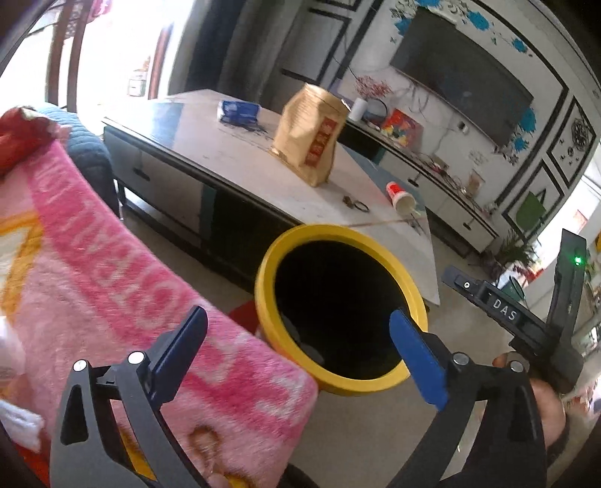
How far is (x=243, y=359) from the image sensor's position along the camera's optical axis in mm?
154

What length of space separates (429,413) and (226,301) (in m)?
1.040

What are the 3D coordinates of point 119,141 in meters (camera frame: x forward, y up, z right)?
(0.561, 0.371, -0.635)

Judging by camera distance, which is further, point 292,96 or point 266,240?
point 292,96

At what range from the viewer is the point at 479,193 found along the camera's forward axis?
1714mm

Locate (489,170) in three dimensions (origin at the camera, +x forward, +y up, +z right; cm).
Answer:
(154.2, 72.1, 178.6)

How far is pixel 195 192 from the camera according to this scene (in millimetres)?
580

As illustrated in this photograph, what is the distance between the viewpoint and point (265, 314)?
0.243 m

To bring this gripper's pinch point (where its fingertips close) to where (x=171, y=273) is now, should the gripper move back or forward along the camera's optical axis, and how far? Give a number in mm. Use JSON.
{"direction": "forward", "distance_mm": 49}

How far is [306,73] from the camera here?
1.731 metres

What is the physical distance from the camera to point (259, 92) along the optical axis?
168.9cm

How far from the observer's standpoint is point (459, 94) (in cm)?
127.5

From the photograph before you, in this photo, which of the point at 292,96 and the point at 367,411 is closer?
the point at 367,411

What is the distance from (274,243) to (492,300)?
0.267m

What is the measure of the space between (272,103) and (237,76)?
1.652 feet

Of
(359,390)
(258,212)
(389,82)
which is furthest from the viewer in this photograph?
(389,82)

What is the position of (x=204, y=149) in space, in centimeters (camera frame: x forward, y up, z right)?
(57.5, 27.7, -27.2)

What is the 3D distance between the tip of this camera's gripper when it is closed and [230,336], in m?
0.070

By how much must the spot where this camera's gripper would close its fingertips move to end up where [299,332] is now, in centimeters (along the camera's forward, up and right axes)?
(35.2, -15.3, -0.1)

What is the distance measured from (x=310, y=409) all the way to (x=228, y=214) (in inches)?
20.05

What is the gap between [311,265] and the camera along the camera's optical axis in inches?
16.33

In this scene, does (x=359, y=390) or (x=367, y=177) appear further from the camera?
(x=367, y=177)

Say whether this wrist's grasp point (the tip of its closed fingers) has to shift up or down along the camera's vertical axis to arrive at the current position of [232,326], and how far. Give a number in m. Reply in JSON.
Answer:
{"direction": "down", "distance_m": 0.029}

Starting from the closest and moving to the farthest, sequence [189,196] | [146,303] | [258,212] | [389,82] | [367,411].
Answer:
[146,303]
[258,212]
[189,196]
[367,411]
[389,82]

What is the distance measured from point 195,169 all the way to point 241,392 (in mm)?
537

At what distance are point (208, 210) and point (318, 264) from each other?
36.4 centimetres

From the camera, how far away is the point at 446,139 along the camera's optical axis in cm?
160.5
